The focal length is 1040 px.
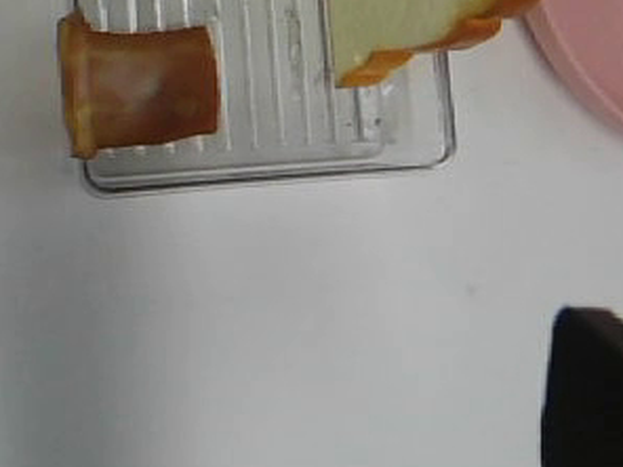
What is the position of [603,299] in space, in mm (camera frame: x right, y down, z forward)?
(119, 26, 445)

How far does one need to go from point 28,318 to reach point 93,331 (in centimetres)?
2.4

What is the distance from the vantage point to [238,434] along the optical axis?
39.4 centimetres

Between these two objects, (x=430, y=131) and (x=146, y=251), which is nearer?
(x=146, y=251)

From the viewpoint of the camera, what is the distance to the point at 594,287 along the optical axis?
1.457 feet

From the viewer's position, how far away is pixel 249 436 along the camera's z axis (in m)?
0.395

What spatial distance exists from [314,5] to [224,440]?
0.170 m

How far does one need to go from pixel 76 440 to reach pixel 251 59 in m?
0.154

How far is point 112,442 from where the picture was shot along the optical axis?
14.90 inches

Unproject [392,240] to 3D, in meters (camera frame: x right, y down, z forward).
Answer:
(0.032, 0.003, 0.415)

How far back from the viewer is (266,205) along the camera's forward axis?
398 mm

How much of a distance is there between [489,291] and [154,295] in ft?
0.446

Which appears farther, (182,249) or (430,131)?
(430,131)

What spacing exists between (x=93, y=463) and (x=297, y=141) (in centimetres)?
14.0

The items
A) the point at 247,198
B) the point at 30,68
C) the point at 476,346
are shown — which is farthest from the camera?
the point at 476,346

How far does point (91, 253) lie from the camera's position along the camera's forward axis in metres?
0.376

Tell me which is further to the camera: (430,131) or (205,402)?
(430,131)

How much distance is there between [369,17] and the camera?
369mm

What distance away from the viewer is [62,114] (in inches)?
14.66

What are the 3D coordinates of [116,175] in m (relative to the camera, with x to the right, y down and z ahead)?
(-0.072, -0.021, 0.379)

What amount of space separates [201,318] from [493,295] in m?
0.121

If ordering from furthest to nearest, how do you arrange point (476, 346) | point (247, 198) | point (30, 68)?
point (476, 346), point (247, 198), point (30, 68)

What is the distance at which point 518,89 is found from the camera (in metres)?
0.435
